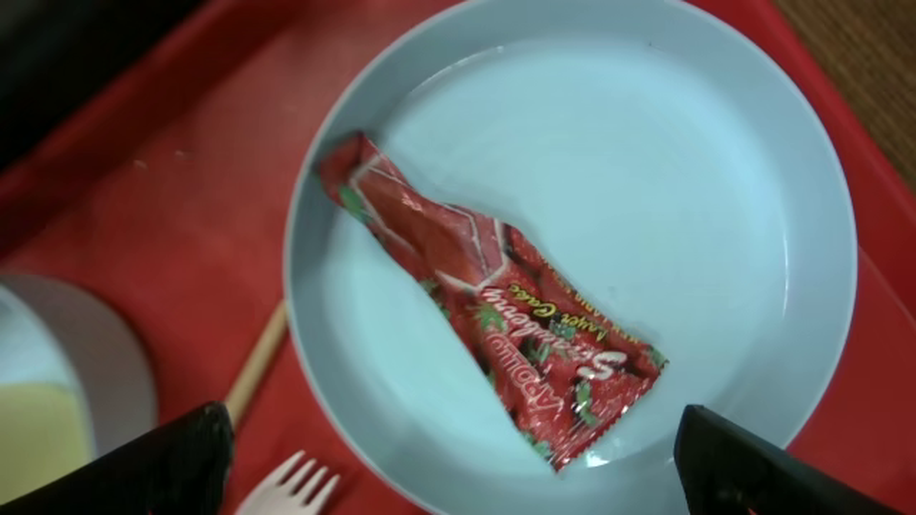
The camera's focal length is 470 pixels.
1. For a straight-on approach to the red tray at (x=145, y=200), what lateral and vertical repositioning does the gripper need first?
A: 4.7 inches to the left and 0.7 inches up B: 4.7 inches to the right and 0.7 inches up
A
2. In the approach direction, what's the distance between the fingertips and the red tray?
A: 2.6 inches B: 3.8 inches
B
